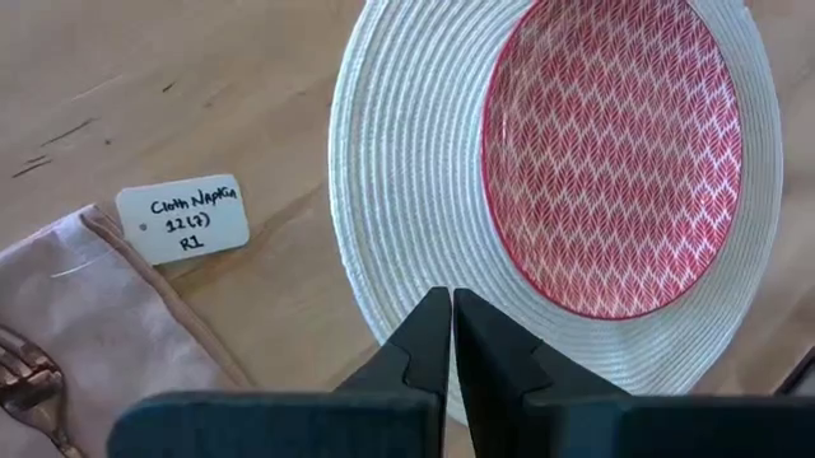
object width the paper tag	1.4 inches
